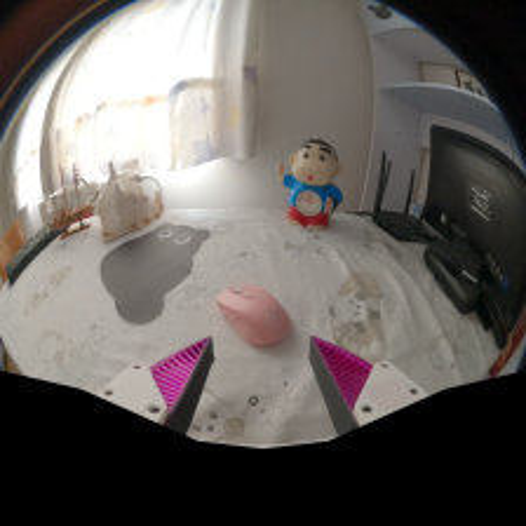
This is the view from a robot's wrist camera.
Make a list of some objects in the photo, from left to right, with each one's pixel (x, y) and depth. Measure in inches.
- white fabric bag: [123, 207]; 15.9 in
- gray mouse pad: [137, 273]; 12.8 in
- pink computer mouse: [252, 311]; 9.6 in
- cartoon boy figurine: [313, 198]; 18.2 in

